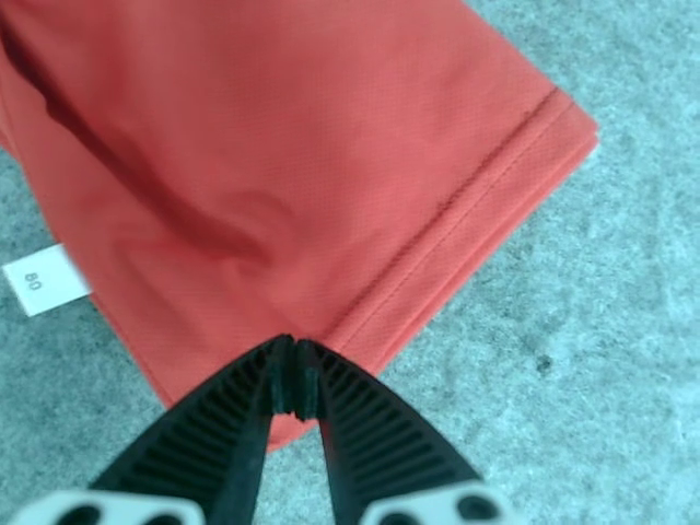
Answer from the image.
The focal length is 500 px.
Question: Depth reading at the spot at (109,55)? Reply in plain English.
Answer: It's about 157 millimeters away.

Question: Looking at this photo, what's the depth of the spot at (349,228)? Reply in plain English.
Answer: It's 162 millimeters away.

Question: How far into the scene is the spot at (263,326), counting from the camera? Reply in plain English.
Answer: That's 152 millimeters.

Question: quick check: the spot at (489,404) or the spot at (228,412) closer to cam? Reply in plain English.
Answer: It's the spot at (228,412).

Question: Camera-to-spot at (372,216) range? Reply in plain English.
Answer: Looks like 163 millimeters.

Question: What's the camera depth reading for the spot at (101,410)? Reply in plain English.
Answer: It's 164 millimeters away.

